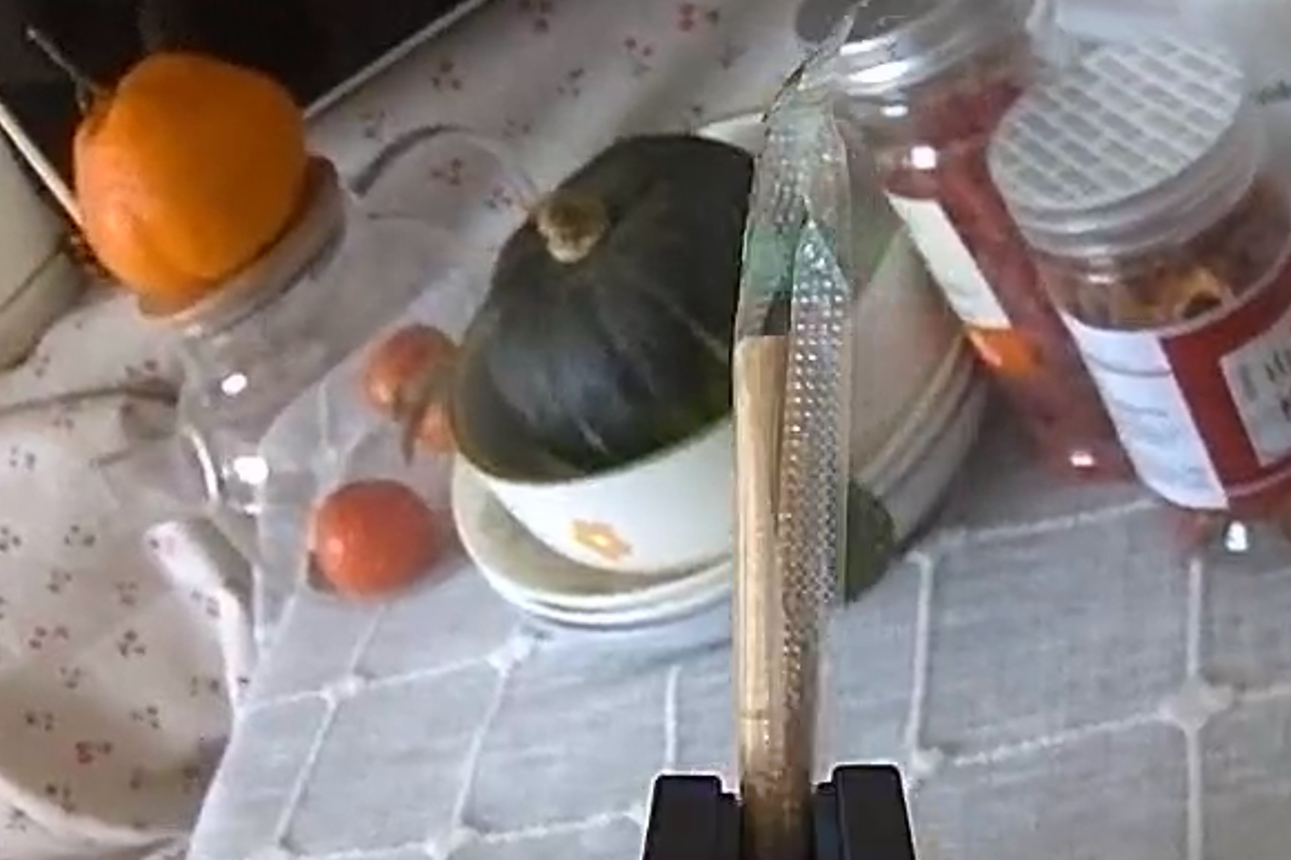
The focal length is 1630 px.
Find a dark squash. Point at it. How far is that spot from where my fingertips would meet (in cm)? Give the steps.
Where the fingertips would meet: at (782, 818), depth ≈ 12.9 cm
Dark squash: at (598, 336), depth ≈ 43.2 cm
Forward = object depth - fingertip depth = 43.2 - 12.9 = 30.3 cm
Right of the fingertips ≈ -4.6 cm
Down from the fingertips ≈ -4.5 cm
Distance = √(forward² + right² + down²) = √(30.3² + (-4.6)² + (-4.5)²) = 31.0 cm
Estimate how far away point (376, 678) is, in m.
0.528
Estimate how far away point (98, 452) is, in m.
0.654
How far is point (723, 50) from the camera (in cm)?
69.4
